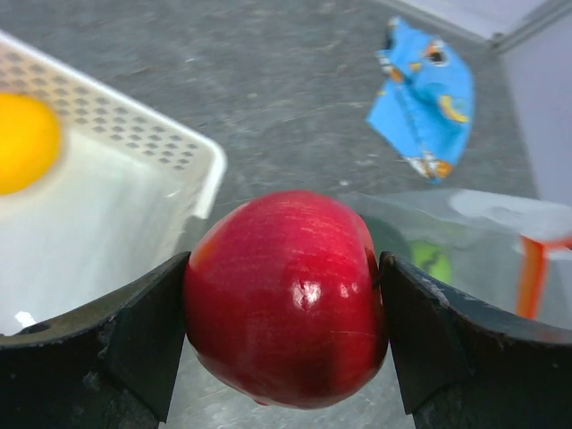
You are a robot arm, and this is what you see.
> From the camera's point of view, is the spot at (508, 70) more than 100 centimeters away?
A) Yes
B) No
B) No
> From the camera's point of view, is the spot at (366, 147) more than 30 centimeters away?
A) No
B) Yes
B) Yes
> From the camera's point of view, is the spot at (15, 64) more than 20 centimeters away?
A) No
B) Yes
B) Yes
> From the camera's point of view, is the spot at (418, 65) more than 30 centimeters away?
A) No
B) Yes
B) Yes
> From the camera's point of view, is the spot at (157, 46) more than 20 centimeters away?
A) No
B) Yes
B) Yes
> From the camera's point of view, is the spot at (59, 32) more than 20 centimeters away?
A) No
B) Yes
B) Yes
